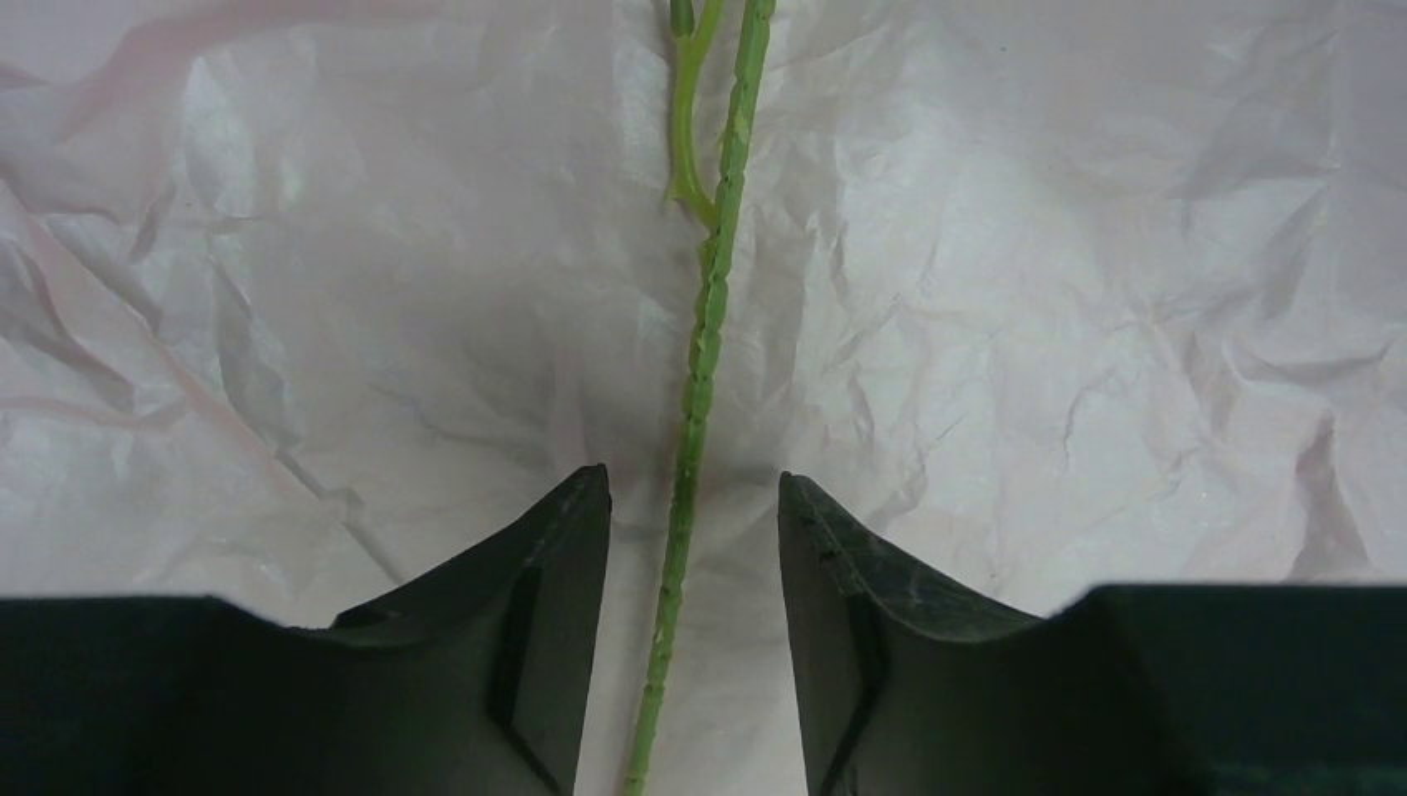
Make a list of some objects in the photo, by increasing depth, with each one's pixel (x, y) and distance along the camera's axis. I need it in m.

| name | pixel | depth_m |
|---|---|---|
| green plant stem | [692, 50] | 0.132 |
| white plastic sheet | [304, 304] | 0.142 |
| green plant stem | [715, 252] | 0.143 |

